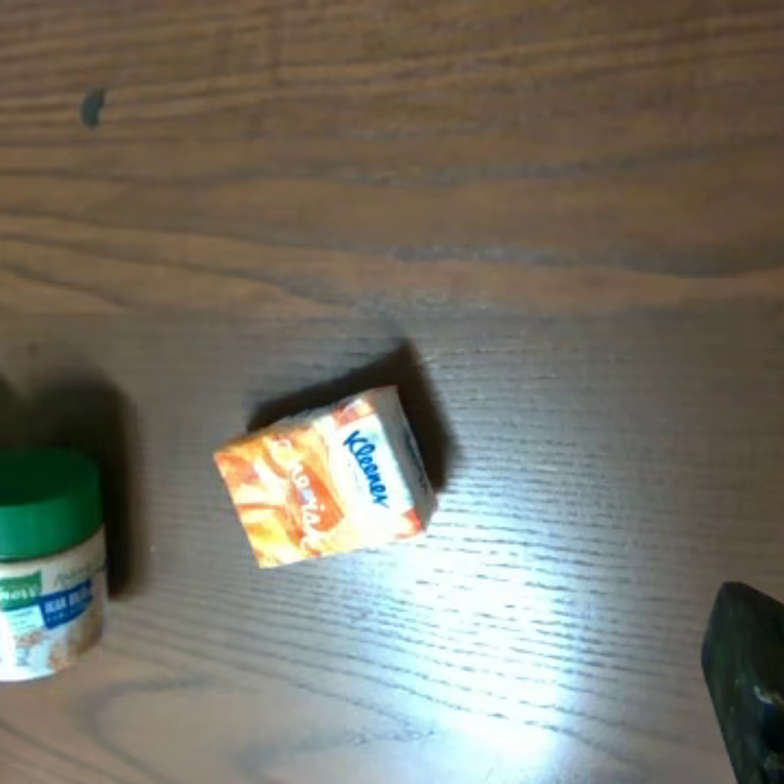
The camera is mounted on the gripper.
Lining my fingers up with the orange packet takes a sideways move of 0.2 in left.
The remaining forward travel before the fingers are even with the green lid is 6.5 in.
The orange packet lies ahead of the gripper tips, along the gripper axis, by 5.7 in.
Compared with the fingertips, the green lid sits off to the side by 5.1 in left.
